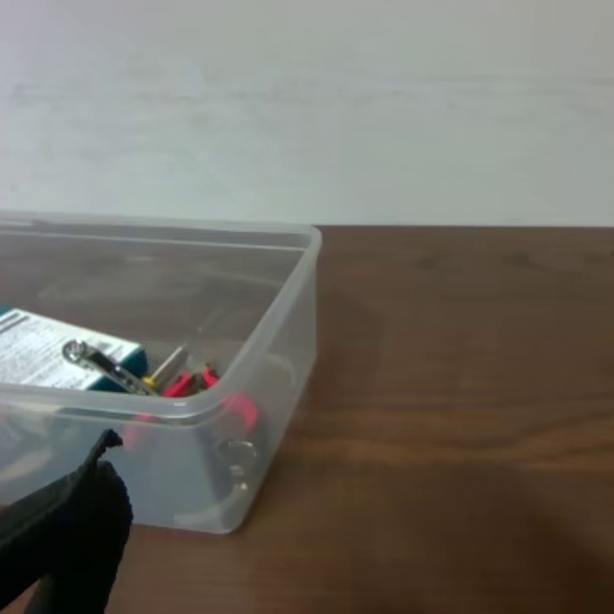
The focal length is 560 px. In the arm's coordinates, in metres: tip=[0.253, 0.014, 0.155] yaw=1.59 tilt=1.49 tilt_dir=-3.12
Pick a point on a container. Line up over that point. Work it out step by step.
Container: at (162, 282)
Going straight down, the gripper lands: below the image
Gap right in the image: about -0.172 m
Gap up in the image: about 0.299 m
Image right, in the arm's axes = (cos(yaw), sin(yaw)) = (cos(1.59), sin(1.59)) = (-0.019, 1.000)
Image up, in the arm's axes = (-sin(yaw), cos(yaw)) = (-1.000, -0.019)
Move = gap right * image right + gap up * image up = -0.172 * (-0.019, 1.000) + 0.299 * (-1.000, -0.019) = (-0.296, -0.178) m
Target = tip + move = (0.253, 0.014) + (-0.296, -0.178) = (-0.043, -0.164) m
Distance to move = sqrt((-0.296)^2 + (-0.178)^2) = 0.345 m
Lined up before the move (within 0.02 m)? 0.345 >= 0.02, so no
